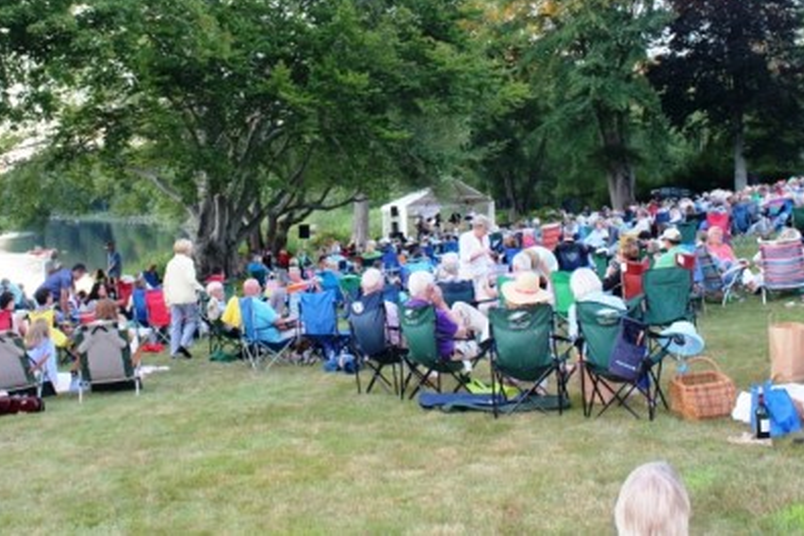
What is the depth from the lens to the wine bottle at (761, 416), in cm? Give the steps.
Edge pixels: (759, 387), (762, 439)
True size across the view ≈ 31.3 cm
Size in pixels = sqrt((762 - 759)^2 + (439 - 387)^2) = 52 px
Focal length ≈ 960 px
Distance from the camera = focal length * true size / size in pixels = 960 * 31.3 / 52 = 577.8 cm
